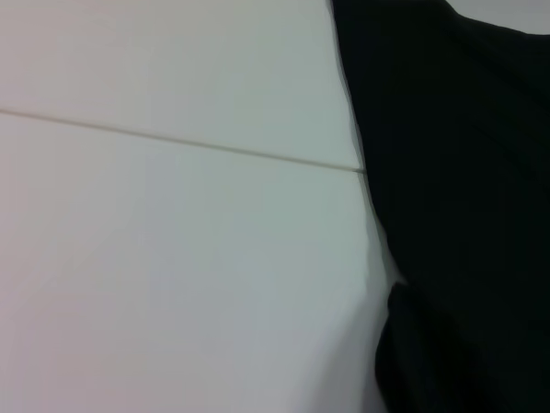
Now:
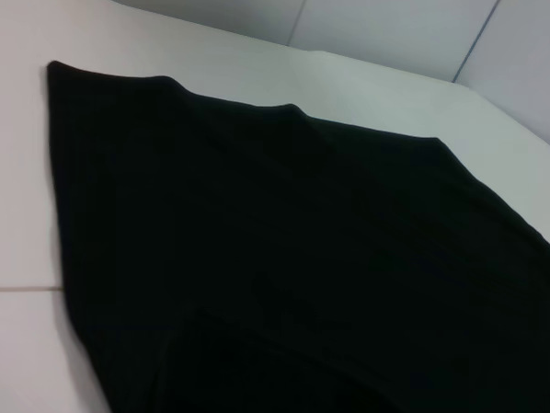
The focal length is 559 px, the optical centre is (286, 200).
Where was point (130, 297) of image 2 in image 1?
[425, 190]
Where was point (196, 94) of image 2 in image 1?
[465, 17]
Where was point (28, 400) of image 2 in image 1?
[349, 256]
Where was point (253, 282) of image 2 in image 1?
[543, 199]
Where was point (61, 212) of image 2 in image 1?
[356, 109]
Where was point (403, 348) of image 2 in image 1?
out of view
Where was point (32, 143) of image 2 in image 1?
[325, 48]
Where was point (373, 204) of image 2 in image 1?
out of view
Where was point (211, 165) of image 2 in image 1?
[488, 84]
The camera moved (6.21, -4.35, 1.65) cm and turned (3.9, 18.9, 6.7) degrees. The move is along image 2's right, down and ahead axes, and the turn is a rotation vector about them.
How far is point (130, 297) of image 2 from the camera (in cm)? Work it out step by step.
In image 1: (425, 190)
Lens distortion: small
Without the rotation = (425, 190) rotated by (-3.9, -18.9, -6.7) degrees = (238, 223)
Shift in x = 238 - 130 = 108 px
Pixels from centre = 238 - 286 = -48 px
Depth = (focal length * move right - pixels from centre * move ahead) / shift = (559 * 6.21 - (-48) * 1.65) / 108 = (3471.39 - (-79.2)) / 108 = 3550.59 / 108 = 32.9 cm
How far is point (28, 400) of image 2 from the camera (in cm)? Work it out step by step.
In image 1: (349, 256)
Lens distortion: small
Without the rotation = (349, 256) rotated by (-3.9, -18.9, -6.7) degrees = (171, 299)
Shift in x = 171 - 28 = 143 px
Pixels from centre = 171 - 286 = -115 px
Depth = (focal length * move right - pixels from centre * move ahead) / shift = (559 * 6.21 - (-115) * 1.65) / 143 = (3471.39 - (-189.75)) / 143 = 3661.14 / 143 = 25.6 cm
